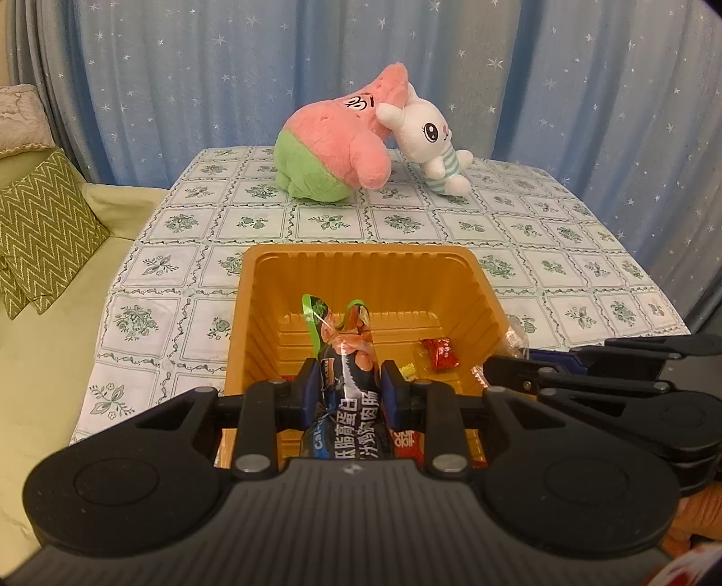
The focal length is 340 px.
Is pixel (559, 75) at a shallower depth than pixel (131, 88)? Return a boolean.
true

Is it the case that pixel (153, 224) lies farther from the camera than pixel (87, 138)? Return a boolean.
false

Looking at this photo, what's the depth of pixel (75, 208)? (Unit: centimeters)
76.8

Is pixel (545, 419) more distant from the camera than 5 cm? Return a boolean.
true

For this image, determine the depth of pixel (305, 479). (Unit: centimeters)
5.6

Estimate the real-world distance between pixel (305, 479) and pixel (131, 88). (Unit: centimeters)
115.1

